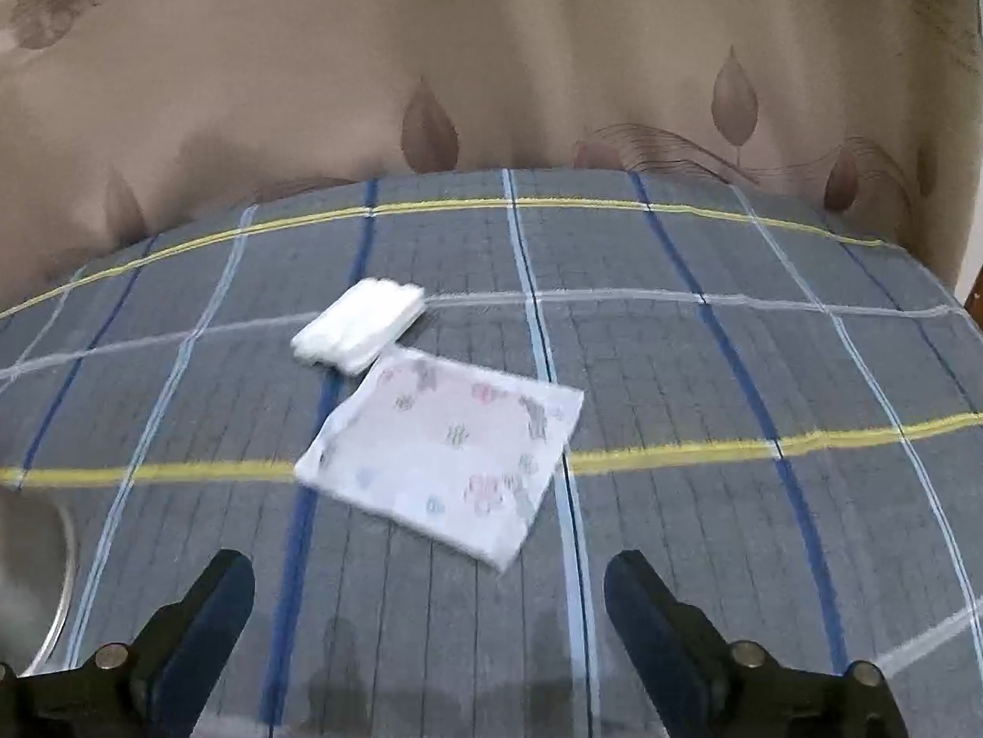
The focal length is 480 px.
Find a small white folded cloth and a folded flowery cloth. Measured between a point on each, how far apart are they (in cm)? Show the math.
Small white folded cloth: at (359, 325), depth ≈ 23.4 cm
Folded flowery cloth: at (445, 460), depth ≈ 17.8 cm
Offset across the image ≈ 7.4 cm
Depth offset = 23.4 − 17.8 = 5.6 cm
Distance = √(offset across the image² + depth offset²) = √(7.4² + 5.6²) = 9.3 cm
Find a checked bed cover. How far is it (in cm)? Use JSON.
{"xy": [744, 363], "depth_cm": 21.2}
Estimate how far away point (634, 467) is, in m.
0.18
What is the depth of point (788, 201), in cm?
32.7
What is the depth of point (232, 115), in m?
0.30
